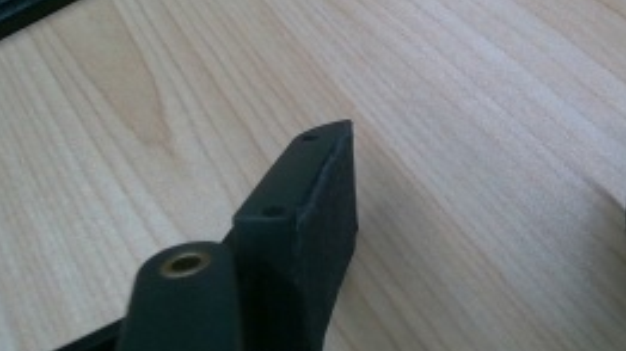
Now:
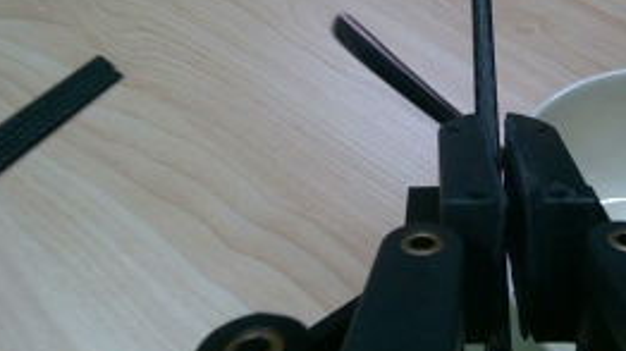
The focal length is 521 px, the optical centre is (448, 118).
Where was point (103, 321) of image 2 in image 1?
[458, 136]
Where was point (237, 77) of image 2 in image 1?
out of view
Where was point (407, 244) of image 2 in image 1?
on the gripper
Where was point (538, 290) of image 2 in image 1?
on the gripper
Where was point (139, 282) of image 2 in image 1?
[515, 84]
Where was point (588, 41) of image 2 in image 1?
out of view
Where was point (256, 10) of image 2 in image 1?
out of view
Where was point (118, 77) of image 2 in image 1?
out of view
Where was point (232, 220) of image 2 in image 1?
out of view
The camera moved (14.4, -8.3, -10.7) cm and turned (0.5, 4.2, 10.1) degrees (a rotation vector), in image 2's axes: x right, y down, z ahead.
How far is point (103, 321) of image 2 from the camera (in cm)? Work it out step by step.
In image 1: (458, 136)
Lens distortion: small
Without the rotation = (458, 136) rotated by (-0.5, -4.2, -10.1) degrees = (423, 142)
Shift in x = 423 - 103 = 320 px
Pixels from centre = 423 - 448 = -25 px
Depth = (focal length · move right - pixels from centre · move ahead) / shift = (521 · 14.4 - (-25) · (-10.7)) / 320 = (7502.4 - 267.5) / 320 = 7234.9 / 320 = 22.6 cm
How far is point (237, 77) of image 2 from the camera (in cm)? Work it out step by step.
In image 1: out of view, so can't triangulate
Depth by eye ≈ 29.1 cm
